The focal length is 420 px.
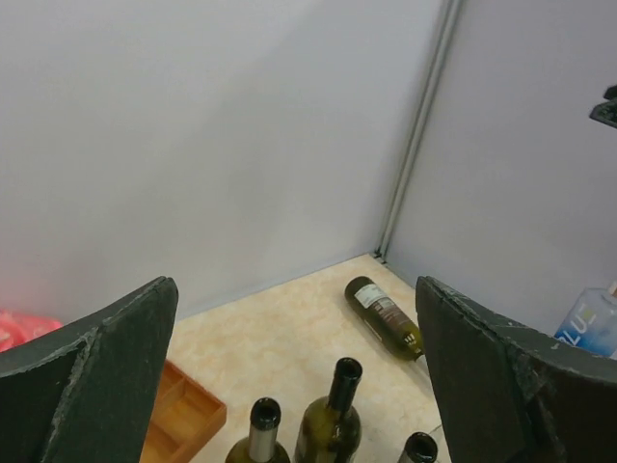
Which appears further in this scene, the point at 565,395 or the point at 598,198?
the point at 598,198

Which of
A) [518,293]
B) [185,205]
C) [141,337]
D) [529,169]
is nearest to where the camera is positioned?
[141,337]

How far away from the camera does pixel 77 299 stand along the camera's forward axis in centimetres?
70.2

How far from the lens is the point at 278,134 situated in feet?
2.60

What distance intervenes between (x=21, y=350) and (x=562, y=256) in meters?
0.94

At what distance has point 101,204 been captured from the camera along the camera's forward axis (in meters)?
0.65

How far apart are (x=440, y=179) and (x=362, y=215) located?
8.24 inches

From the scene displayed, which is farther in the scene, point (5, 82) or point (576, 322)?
point (576, 322)

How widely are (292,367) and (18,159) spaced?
565 millimetres

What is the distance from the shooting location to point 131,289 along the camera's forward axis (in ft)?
2.50

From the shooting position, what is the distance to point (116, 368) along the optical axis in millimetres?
97

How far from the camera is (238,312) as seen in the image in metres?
0.90

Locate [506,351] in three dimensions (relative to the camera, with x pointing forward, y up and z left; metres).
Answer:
(0.087, -0.025, -0.041)

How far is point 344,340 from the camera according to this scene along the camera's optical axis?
873 mm

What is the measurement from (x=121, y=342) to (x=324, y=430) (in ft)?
1.40

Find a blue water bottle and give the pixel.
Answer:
(596, 318)

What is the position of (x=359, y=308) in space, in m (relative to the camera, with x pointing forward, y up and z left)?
(0.904, -0.165, -0.108)

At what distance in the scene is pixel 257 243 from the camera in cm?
90.1
